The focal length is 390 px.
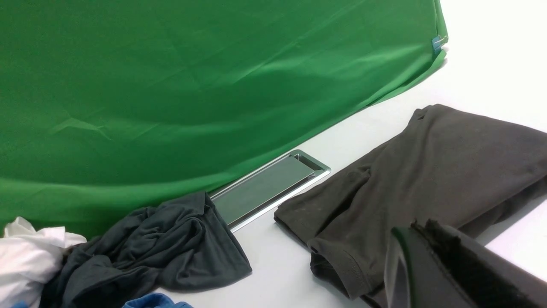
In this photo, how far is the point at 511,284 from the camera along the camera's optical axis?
8.8 cm

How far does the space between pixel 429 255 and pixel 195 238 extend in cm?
48.9

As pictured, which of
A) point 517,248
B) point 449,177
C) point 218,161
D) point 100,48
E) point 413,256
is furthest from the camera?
point 218,161

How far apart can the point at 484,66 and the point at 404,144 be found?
0.334 meters

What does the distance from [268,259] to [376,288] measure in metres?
0.160

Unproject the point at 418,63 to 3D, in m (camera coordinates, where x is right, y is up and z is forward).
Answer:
(0.299, 0.199, 0.808)

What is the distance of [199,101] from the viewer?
0.624 metres

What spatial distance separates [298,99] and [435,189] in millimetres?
319

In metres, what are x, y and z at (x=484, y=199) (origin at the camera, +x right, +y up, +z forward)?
(0.227, -0.045, 0.420)

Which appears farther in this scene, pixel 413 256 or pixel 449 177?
pixel 449 177

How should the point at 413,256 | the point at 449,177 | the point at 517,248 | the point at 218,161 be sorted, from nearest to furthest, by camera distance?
the point at 413,256, the point at 517,248, the point at 449,177, the point at 218,161

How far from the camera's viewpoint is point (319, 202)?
55.2cm

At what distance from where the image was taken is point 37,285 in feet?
1.652

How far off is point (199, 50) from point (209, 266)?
323mm

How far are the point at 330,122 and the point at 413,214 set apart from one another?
0.339 metres

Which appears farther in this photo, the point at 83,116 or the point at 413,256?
the point at 83,116

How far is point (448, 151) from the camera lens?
513mm

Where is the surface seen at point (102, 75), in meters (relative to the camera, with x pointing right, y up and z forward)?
(-0.244, 0.119, 0.550)

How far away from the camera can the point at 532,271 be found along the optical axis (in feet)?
1.235

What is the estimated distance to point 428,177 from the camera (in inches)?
18.94

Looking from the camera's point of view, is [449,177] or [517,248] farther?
[449,177]

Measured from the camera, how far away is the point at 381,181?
0.509 meters

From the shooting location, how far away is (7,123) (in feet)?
1.702
